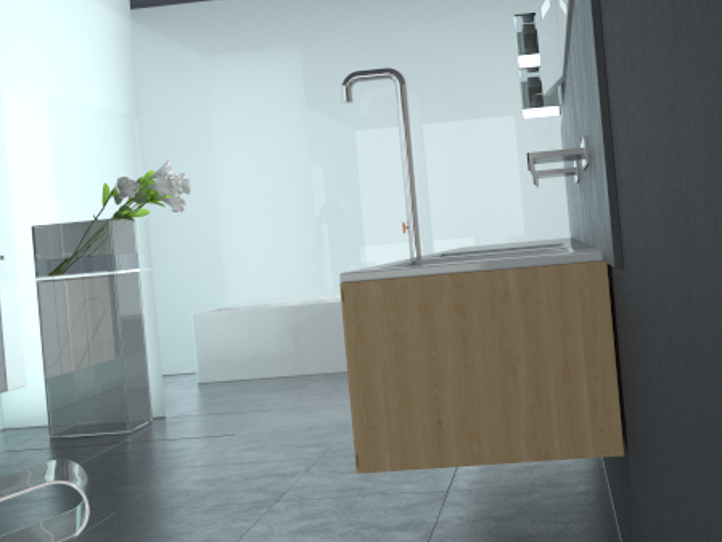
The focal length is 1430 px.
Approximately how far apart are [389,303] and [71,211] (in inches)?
282

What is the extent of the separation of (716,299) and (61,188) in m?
9.71

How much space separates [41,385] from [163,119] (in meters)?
4.47

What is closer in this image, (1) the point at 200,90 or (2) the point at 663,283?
(2) the point at 663,283

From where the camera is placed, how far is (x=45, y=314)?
32.6 feet

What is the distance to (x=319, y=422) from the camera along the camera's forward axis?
958cm

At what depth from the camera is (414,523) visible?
5879 millimetres

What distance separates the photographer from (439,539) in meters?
5.52

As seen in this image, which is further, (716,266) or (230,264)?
(230,264)

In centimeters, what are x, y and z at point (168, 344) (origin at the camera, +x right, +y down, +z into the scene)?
(-197, 75, 1461)

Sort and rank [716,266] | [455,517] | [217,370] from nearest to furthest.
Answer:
[716,266] < [455,517] < [217,370]

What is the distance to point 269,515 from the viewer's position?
634 centimetres

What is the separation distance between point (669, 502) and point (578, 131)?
123 inches

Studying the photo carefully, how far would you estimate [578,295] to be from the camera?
387cm

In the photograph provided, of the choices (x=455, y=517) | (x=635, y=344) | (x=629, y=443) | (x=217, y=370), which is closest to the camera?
(x=635, y=344)

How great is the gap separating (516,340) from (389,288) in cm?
38

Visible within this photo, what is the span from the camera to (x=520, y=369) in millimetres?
3895

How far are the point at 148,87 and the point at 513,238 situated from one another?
4.03 metres

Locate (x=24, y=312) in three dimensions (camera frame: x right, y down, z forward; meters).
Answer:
(-2.54, 0.31, 10.79)

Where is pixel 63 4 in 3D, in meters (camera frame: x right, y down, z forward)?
(-2.24, -2.01, 10.69)

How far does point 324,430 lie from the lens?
360 inches

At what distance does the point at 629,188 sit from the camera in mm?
2686

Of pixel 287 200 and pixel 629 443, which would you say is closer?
pixel 629 443
